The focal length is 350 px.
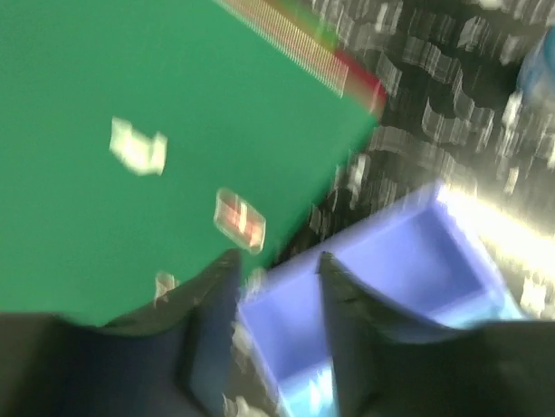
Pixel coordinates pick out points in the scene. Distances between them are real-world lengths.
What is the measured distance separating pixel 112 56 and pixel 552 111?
332mm

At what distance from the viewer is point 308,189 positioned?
24.2cm

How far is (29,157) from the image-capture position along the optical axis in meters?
0.282

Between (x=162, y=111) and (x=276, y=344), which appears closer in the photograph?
(x=162, y=111)

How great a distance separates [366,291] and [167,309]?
2.10 inches

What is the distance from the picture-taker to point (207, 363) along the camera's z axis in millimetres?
90

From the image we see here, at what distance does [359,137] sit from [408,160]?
0.081m

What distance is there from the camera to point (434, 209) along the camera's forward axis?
28.6 cm

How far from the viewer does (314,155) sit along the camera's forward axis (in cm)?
24.0

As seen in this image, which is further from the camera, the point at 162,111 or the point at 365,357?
the point at 162,111

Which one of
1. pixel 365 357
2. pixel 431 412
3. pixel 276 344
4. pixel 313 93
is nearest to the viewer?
pixel 431 412

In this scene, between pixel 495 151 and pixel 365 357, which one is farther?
pixel 495 151

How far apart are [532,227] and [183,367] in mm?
292

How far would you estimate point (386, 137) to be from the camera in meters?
0.299

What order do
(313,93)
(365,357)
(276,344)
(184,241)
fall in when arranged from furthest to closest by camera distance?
(276,344)
(184,241)
(313,93)
(365,357)

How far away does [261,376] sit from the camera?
0.331m

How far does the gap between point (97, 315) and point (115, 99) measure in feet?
0.556

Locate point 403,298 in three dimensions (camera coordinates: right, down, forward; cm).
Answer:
(10.5, 7.5, 29.1)

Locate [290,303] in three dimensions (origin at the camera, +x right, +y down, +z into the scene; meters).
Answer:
(0.012, 0.086, 0.320)

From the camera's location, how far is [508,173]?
271 millimetres

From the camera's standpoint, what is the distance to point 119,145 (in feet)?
0.869

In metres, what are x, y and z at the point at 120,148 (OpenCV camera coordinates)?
(-0.117, -0.045, 0.265)

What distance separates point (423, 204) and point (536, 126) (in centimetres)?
10.1
